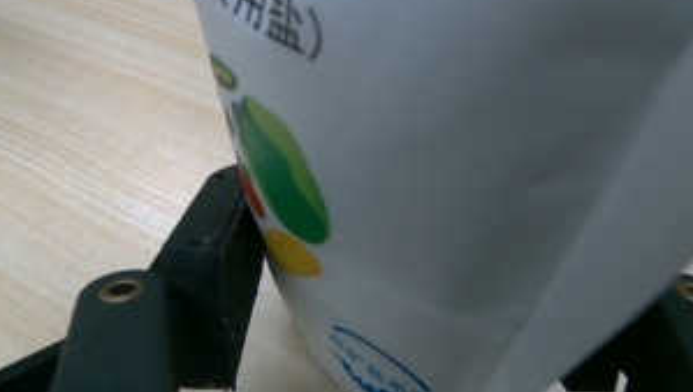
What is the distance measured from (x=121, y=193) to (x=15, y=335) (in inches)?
1.86

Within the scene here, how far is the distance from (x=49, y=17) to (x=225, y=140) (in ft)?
0.38

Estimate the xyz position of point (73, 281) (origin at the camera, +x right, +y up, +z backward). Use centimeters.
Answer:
(-7.3, -2.3, -13.3)

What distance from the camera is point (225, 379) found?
0.253 ft

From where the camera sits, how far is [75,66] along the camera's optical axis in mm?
192

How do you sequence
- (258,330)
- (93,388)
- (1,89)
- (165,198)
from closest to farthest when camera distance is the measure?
1. (93,388)
2. (258,330)
3. (165,198)
4. (1,89)

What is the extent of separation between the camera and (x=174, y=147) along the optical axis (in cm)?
16.5

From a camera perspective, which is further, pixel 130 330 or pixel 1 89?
pixel 1 89

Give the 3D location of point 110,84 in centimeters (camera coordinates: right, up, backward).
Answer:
(-8.9, 4.2, -18.5)

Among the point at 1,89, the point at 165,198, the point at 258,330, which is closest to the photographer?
the point at 258,330

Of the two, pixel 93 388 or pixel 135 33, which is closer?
pixel 93 388

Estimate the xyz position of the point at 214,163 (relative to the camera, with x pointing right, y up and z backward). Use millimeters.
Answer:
(-43, 11, -161)

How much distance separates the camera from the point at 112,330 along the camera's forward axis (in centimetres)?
6.1

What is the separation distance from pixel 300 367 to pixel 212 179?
0.178 feet

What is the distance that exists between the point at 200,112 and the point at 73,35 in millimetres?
79

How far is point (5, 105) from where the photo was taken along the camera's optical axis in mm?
177

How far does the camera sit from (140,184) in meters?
0.15

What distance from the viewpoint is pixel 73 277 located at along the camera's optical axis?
134 millimetres

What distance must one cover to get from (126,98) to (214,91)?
32 mm

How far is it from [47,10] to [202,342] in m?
0.21

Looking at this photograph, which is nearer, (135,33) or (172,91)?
(172,91)

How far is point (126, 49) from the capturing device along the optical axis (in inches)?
7.82

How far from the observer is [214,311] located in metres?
0.07
